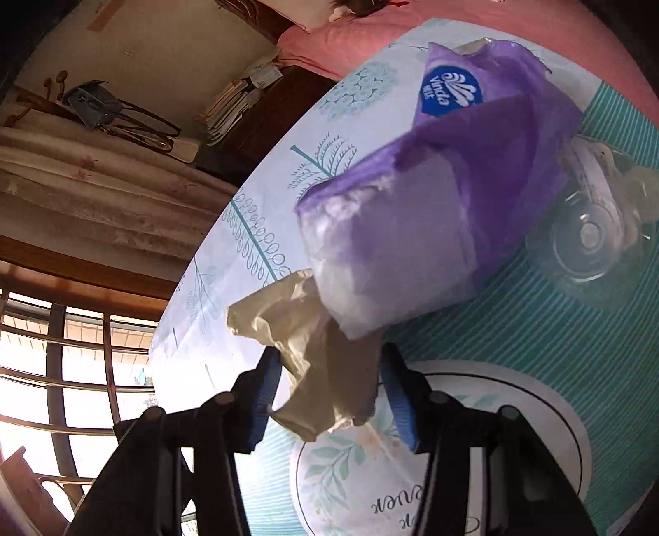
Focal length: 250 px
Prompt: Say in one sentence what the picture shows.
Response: The picture shows a black gripper at a crumpled brown paper beside a purple and white package on a leaf-patterned table in a room.

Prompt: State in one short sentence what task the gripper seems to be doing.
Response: The gripper seems to be picking up or placing a crumpled piece of brown paper on a table.

Prompt: the depth at the spot seen at (321,371) (cm)?
Response: The spot seen at (321,371) sits about 9.2 cm away.

Prompt: Please tell me the depth of point (258,356) as seen from the camera. I need it in cm.
Response: I'd estimate 18.4 cm.

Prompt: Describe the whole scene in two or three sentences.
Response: A black two-fingered gripper is at a crumpled brown piece of paper over a table with a teal and white leaf-patterned cover. A purple and white package with a blue logo and a clear plastic item are also on the table. In the background are a curtain, a bright window with bars, a stack of papers or books and a pink fabric surface.

